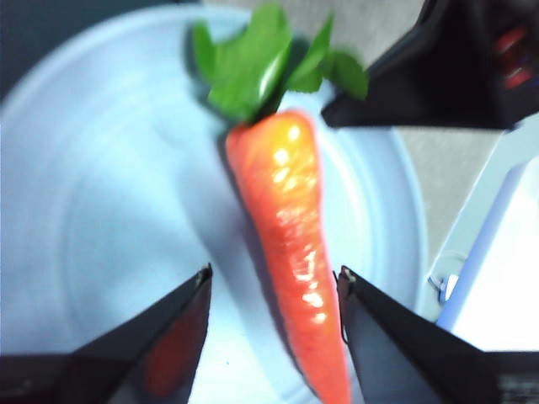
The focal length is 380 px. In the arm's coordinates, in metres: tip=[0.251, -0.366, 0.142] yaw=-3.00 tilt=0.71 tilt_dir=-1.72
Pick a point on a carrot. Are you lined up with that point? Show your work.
Carrot: at (272, 155)
Where the gripper would land if it went straight down: (242, 296)
Gap right in the picture ≈ 0.007 m
Gap up in the picture ≈ 0.065 m
Picture right, in the arm's axes = (cos(yaw), sin(yaw)) = (cos(-3.00), sin(-3.00)) = (-0.990, -0.141)
Picture up, in the arm's axes = (-sin(yaw), cos(yaw)) = (0.141, -0.990)
Move = gap right * picture right + gap up * picture up = 0.007 * (-0.990, -0.141) + 0.065 * (0.141, -0.990) = (0.002, -0.065) m
Target = tip + move = (0.251, -0.366) + (0.002, -0.065) = (0.253, -0.431) m
Distance to move = sqrt(0.002^2 + (-0.065)^2) = 0.065 m
Lined up (within 0.02 m)? 0.065 >= 0.02, so no
